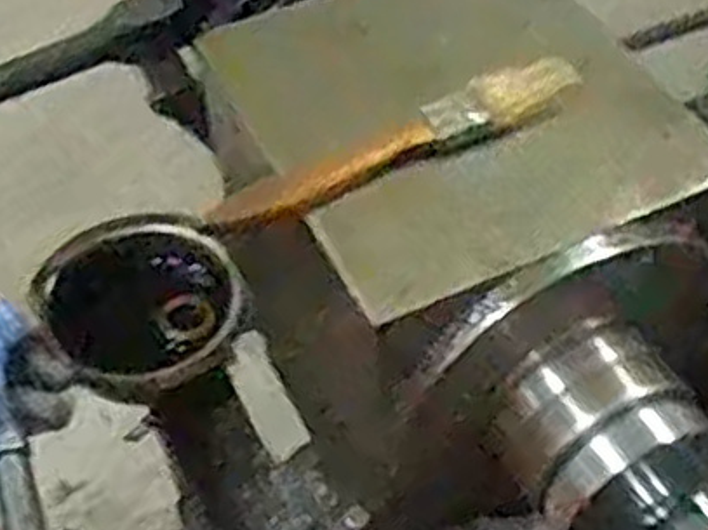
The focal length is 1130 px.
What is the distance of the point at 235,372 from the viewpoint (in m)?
0.726

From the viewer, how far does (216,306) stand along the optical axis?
710 mm

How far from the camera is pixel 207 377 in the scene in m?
0.724

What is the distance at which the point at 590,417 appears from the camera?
1.295 feet

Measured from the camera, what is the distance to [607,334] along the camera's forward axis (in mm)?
415

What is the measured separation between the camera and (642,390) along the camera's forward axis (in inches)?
15.77
